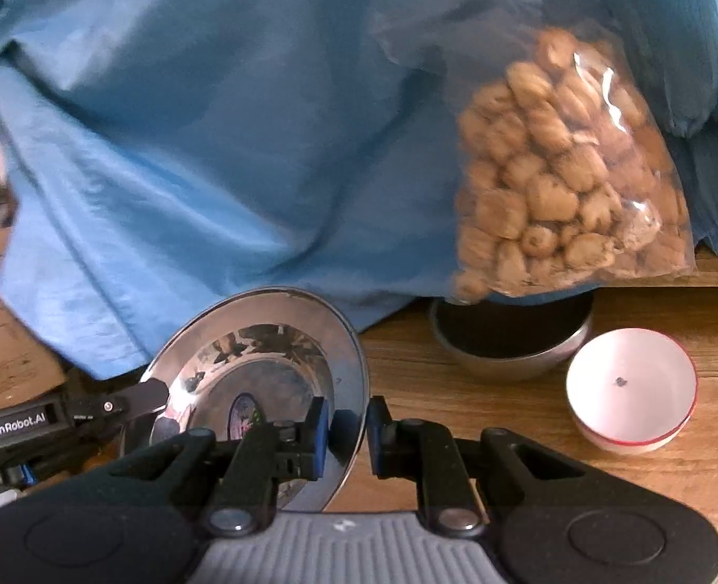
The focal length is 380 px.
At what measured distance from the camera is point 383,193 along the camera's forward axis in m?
0.354

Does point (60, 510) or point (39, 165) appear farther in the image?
point (39, 165)

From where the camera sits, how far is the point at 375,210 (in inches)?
14.26

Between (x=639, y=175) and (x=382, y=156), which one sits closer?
(x=639, y=175)

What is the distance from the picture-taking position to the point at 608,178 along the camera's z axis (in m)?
0.169

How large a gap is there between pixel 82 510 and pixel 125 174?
331 millimetres

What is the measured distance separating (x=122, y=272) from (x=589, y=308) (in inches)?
15.20

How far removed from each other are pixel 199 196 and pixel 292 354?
0.222 meters

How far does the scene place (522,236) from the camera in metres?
0.207

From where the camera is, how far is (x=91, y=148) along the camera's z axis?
27.4cm

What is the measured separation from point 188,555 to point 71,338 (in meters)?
0.328

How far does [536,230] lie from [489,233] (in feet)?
0.100

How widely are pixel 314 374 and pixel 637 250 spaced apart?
7.38 inches

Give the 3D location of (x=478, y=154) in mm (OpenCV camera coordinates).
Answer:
(72, -83, 215)

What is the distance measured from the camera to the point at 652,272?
0.589 ft

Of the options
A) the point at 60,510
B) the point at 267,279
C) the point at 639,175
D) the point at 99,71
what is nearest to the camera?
the point at 60,510

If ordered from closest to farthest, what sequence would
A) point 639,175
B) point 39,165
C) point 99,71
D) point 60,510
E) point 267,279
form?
1. point 60,510
2. point 639,175
3. point 99,71
4. point 39,165
5. point 267,279

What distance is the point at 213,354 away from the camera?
0.675 ft

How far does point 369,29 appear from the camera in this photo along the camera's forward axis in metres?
0.238

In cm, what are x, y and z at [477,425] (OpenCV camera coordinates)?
(8.4, 9.3, 25.2)

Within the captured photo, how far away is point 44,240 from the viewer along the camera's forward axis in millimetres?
262

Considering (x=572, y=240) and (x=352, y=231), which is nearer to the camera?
(x=572, y=240)

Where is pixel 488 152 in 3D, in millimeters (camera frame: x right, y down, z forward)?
(76, -82, 207)
